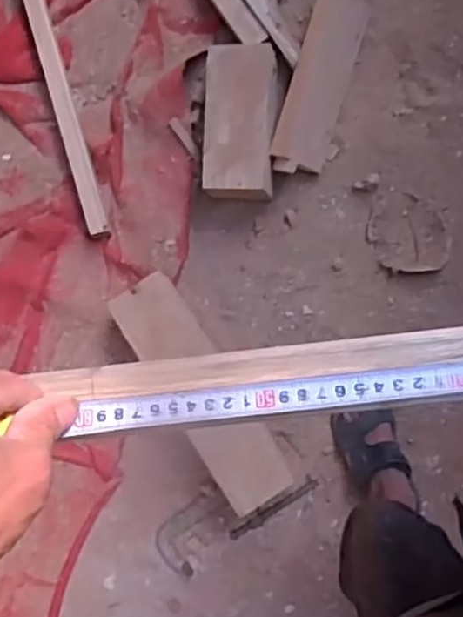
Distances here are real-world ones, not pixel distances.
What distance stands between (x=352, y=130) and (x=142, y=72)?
441 millimetres

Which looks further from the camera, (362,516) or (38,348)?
(38,348)

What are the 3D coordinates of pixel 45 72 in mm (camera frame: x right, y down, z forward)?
(-363, -462, 1308)

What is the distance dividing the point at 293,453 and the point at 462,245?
20.10 inches

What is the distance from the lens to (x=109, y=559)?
133.1 cm

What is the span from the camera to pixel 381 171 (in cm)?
125.0

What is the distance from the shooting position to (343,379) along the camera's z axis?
351 millimetres

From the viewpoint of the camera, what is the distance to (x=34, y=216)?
1.355 metres

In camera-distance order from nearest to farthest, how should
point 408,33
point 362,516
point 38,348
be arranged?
point 362,516
point 408,33
point 38,348

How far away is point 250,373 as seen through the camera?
35.8 centimetres

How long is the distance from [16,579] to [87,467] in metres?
0.242

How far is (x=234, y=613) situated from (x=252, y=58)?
1034 millimetres

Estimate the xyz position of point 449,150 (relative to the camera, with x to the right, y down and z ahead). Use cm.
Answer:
(40.7, -29.4, 122.2)

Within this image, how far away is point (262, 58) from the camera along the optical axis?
115.8 centimetres

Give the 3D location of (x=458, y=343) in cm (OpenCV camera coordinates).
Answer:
(11.8, 1.8, 34.1)

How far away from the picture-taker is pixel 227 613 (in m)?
1.303

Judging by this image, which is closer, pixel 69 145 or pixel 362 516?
pixel 362 516

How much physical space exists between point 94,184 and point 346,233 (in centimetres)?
50.4

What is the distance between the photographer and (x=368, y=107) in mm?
1247

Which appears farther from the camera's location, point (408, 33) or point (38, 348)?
point (38, 348)

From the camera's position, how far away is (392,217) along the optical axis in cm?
125.0

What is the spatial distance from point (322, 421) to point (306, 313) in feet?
0.691

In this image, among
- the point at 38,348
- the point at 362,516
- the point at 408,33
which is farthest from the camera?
the point at 38,348
